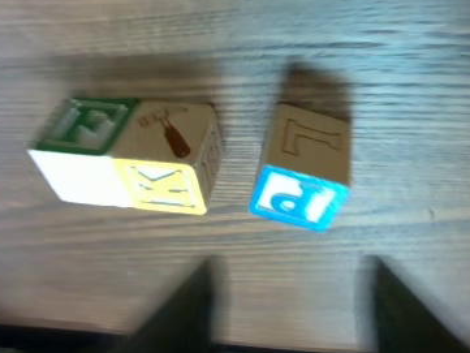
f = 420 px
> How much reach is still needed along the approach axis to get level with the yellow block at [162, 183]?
approximately 5.4 centimeters
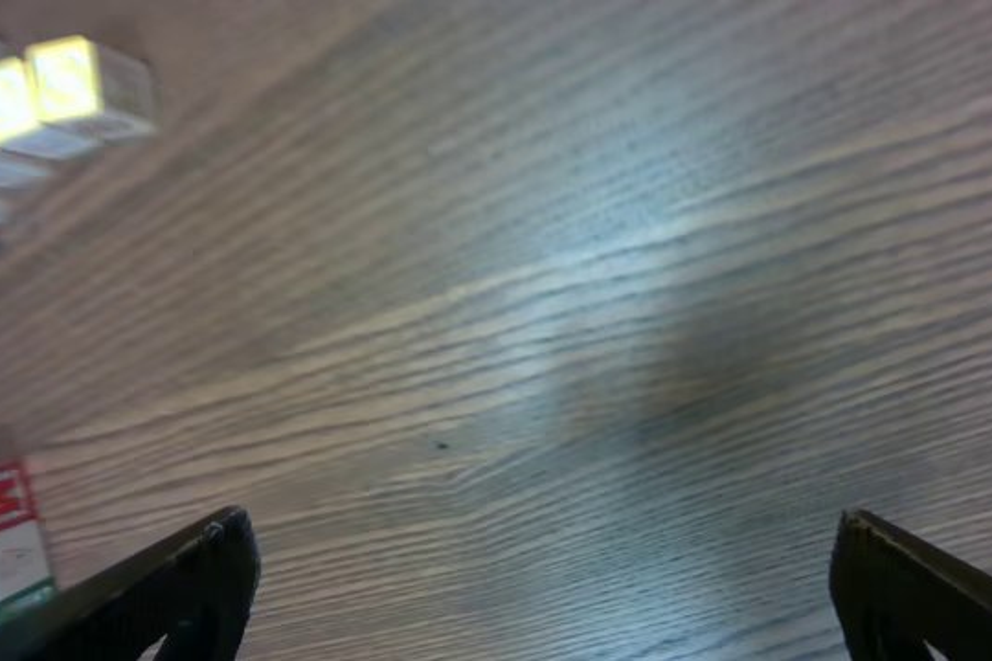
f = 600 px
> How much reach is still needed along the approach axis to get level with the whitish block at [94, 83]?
approximately 18.5 centimeters
